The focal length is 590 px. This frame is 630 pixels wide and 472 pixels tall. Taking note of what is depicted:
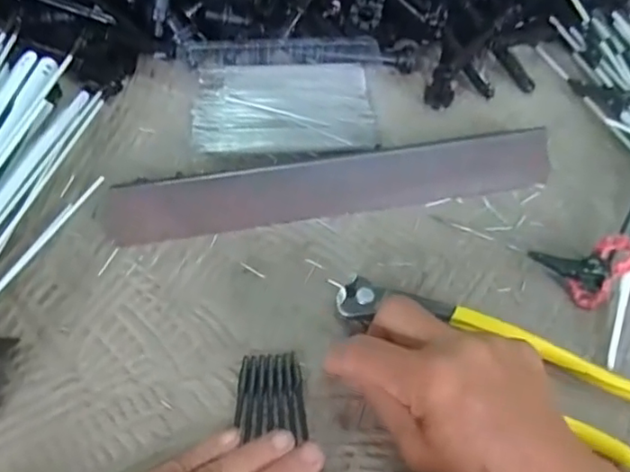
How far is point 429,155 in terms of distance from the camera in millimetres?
387

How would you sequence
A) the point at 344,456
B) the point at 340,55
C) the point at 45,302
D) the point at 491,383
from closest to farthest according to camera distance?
the point at 491,383
the point at 344,456
the point at 45,302
the point at 340,55

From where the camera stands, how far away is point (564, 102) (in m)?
0.462

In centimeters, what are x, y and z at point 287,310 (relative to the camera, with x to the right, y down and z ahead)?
(-1.6, 4.3, 33.9)

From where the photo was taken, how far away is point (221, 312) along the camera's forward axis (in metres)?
0.334

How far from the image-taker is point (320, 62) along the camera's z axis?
17.55 inches

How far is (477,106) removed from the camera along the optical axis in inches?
17.90

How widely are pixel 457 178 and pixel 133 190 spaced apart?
0.206 meters

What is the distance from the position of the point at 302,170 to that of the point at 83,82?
7.52 inches

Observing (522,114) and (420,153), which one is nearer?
(420,153)

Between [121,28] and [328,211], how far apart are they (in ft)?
0.755

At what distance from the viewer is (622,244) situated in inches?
14.06

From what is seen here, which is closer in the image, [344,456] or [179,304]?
[344,456]

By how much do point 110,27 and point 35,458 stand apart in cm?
31.8

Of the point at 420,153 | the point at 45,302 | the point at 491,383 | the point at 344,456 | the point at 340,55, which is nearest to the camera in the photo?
the point at 491,383

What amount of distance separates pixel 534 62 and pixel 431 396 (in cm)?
34.4

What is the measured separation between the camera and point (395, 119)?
42.5 centimetres

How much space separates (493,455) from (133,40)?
390 mm

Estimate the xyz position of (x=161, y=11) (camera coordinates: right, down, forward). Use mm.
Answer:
(-115, -168, 434)

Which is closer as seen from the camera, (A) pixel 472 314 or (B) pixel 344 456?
(B) pixel 344 456

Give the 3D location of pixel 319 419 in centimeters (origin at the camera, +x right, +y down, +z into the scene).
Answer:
(0.2, 9.5, 30.6)

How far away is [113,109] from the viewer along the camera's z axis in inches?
16.71

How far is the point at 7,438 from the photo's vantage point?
0.284 m
